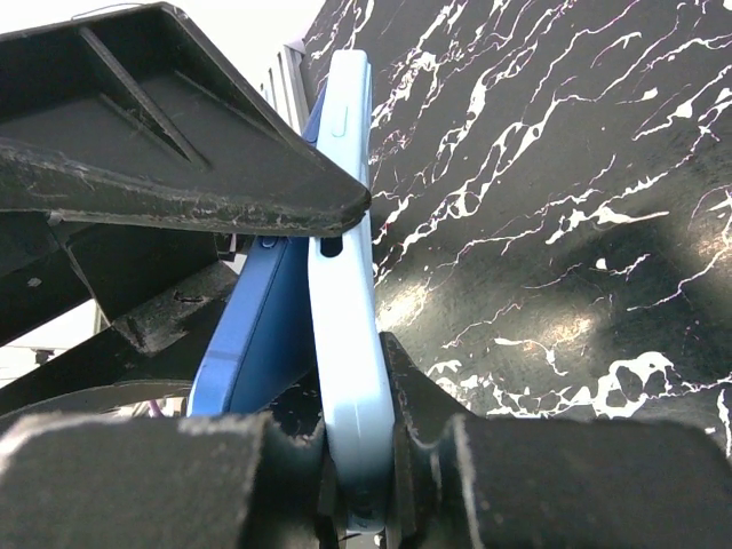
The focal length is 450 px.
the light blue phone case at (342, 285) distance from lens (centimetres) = 8.9
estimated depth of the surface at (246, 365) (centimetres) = 8.5
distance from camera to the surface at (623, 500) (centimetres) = 3.0
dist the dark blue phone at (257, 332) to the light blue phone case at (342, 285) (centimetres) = 1.9
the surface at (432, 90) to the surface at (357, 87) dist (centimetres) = 25.4
